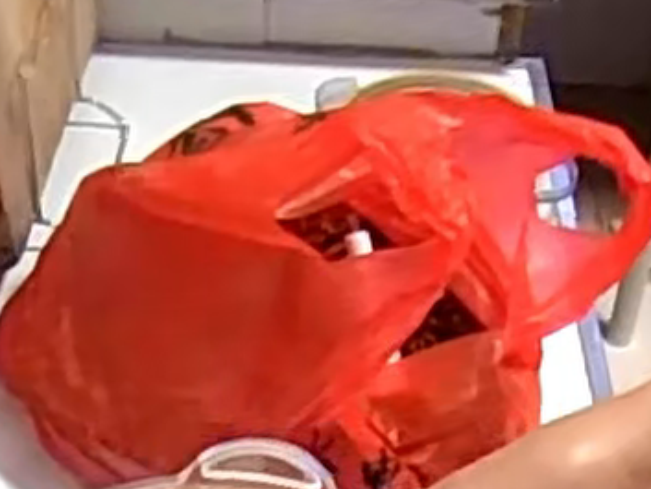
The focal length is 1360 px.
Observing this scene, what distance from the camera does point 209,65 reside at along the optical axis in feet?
4.022

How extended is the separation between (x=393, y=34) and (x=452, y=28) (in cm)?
5.3

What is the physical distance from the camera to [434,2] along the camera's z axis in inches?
46.49

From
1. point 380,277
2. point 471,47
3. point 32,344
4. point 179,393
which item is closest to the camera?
point 380,277

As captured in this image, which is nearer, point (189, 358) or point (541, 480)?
point (541, 480)

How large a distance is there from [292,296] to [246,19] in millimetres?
560

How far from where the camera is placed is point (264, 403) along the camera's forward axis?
0.749 metres

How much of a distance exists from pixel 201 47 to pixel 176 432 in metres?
0.552

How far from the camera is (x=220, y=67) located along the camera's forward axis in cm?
122.7

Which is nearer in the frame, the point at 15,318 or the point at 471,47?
the point at 15,318

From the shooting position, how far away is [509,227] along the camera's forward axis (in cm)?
88.6

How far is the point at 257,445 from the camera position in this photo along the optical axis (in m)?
0.449

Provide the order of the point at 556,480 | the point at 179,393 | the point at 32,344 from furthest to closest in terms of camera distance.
the point at 32,344 > the point at 179,393 > the point at 556,480

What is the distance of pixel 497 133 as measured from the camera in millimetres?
860

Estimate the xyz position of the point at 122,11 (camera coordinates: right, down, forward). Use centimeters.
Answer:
(-18.1, -20.8, 122.0)

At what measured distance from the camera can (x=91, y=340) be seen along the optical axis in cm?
78.5

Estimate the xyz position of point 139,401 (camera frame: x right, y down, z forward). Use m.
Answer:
(-0.102, 0.086, 0.755)

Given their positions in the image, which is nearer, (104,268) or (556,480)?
(556,480)

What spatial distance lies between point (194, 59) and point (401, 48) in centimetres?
18.5

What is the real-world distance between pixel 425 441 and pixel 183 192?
195 millimetres

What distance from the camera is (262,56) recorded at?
1226 millimetres

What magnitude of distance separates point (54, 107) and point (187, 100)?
0.730ft

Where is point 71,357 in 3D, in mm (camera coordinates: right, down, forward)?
(-146, 65, 793)
